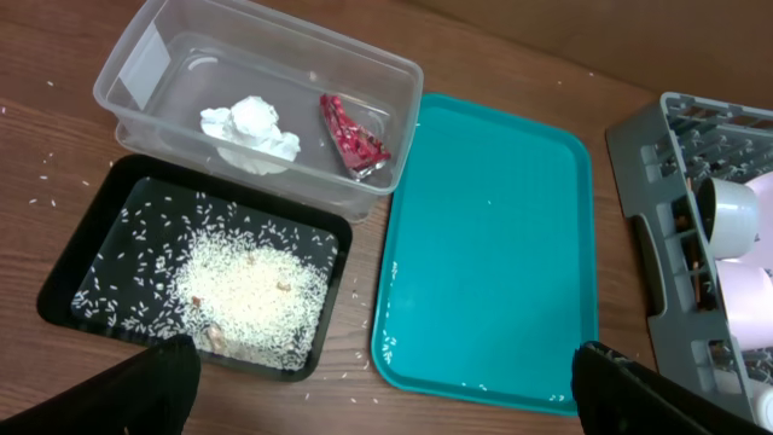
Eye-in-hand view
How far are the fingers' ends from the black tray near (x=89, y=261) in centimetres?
44 cm

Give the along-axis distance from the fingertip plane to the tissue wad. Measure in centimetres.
39 cm

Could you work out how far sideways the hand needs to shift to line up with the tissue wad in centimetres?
16 cm left

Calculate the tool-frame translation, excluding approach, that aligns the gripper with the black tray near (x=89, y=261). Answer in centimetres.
31 cm left, 15 cm down

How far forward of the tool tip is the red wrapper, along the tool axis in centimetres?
44 cm

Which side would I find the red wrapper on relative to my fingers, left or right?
left

